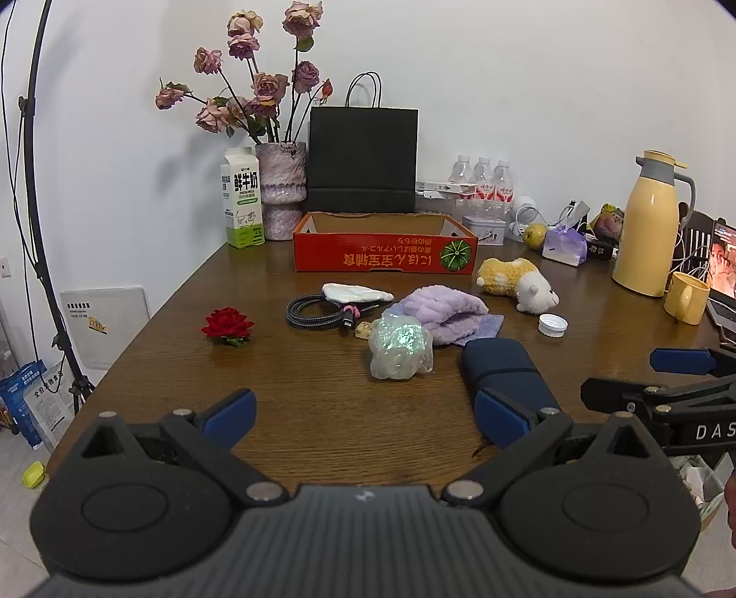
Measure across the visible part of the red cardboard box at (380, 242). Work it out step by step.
Real size: about 32.6 cm
Endpoints: (294, 241), (476, 244)
Size in pixels = sqrt((476 - 294)^2 + (244 - 241)^2) = 182 px
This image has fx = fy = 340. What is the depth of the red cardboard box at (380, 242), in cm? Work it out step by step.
Distance from the camera = focal length * real size / size in pixels = 340 * 32.6 / 182 = 60.9 cm
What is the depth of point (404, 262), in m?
0.608
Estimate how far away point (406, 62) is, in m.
0.754
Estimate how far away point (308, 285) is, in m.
0.553
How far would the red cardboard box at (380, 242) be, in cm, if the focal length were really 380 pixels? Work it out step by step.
Distance from the camera = focal length * real size / size in pixels = 380 * 32.6 / 182 = 68.1 cm
